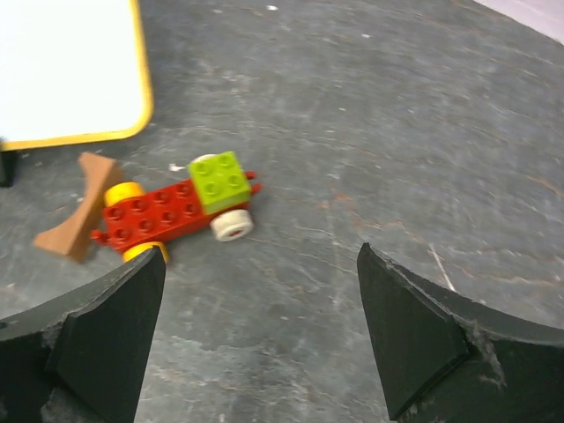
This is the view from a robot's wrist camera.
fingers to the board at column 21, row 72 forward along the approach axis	6.1 in
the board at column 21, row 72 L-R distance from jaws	6.5 in to the left
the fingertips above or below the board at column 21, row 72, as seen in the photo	below
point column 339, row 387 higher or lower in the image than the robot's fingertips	lower
